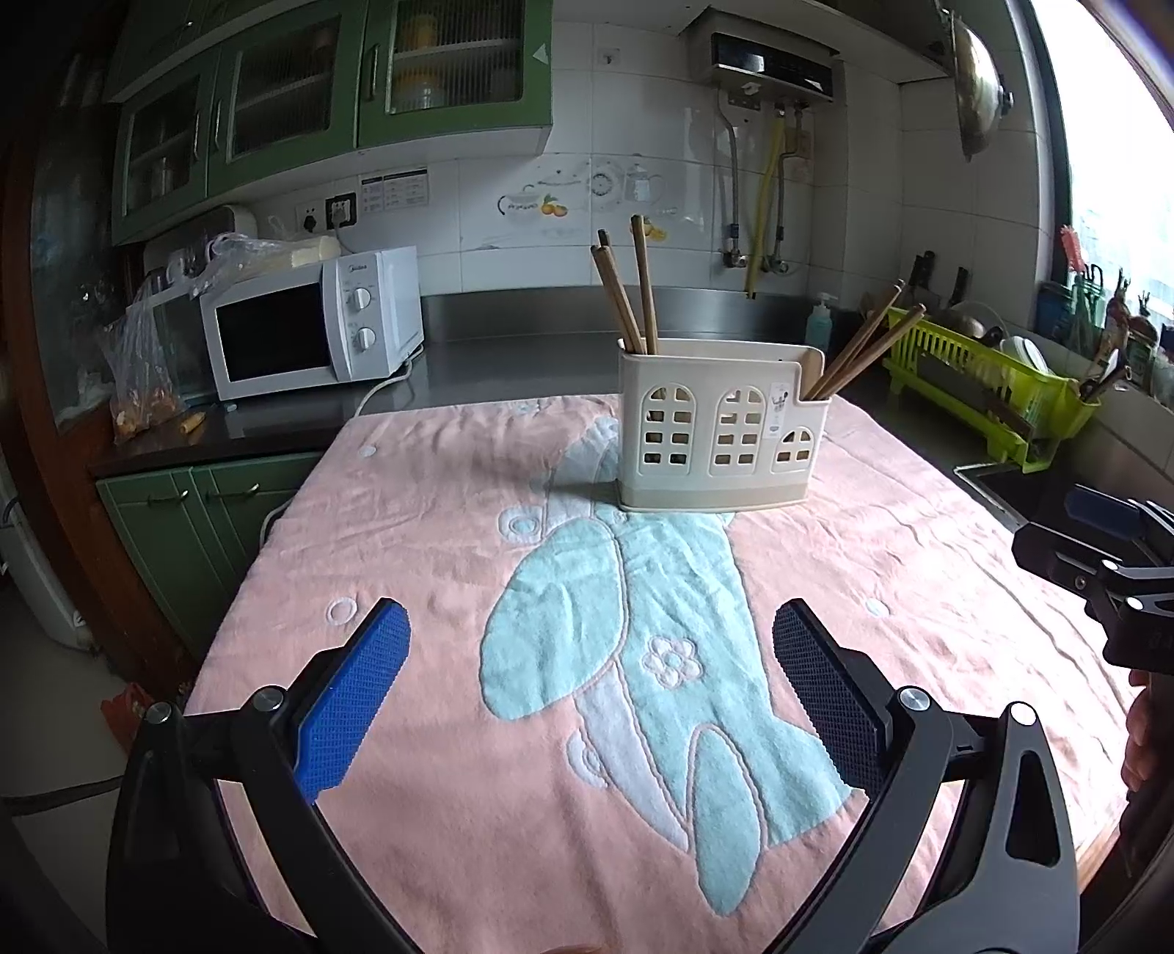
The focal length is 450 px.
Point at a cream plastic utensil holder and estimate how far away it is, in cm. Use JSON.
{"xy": [719, 432], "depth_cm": 37.2}
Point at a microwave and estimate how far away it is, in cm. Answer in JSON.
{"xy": [344, 319], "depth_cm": 70.1}
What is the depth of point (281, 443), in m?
0.632
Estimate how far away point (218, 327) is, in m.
0.654
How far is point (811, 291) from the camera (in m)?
1.157
